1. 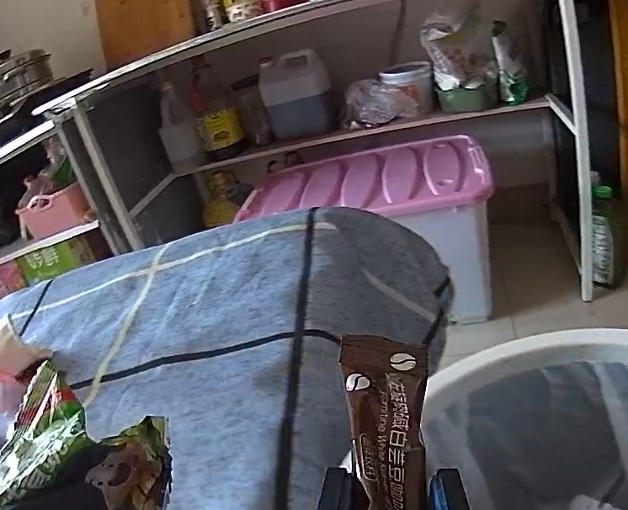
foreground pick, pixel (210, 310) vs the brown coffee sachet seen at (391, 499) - the brown coffee sachet seen at (391, 499)
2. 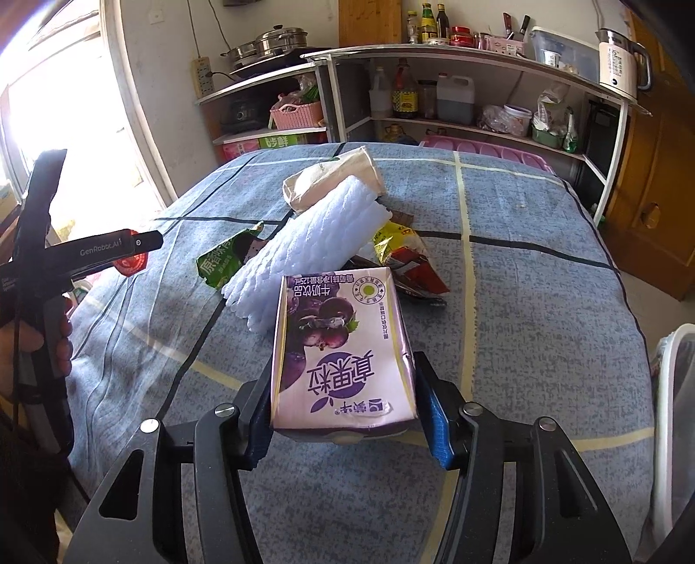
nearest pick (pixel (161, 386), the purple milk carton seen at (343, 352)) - the purple milk carton seen at (343, 352)
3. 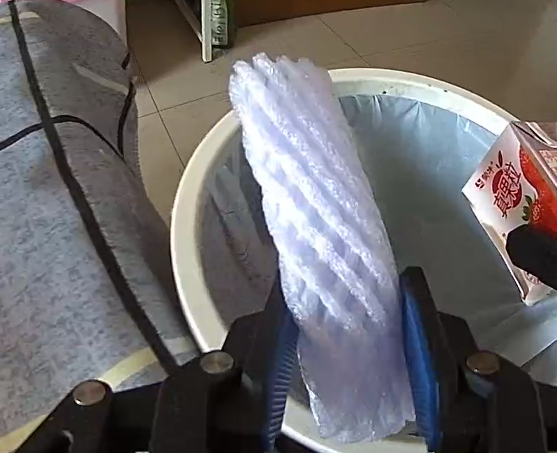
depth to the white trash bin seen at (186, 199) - 0.202 m
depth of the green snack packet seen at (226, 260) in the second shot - 0.184 m
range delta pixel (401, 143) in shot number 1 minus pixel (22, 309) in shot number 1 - 0.727 m
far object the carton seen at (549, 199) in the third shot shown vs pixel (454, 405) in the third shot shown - the carton seen at (549, 199) in the third shot shown
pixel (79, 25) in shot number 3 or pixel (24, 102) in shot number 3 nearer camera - pixel (24, 102) in shot number 3
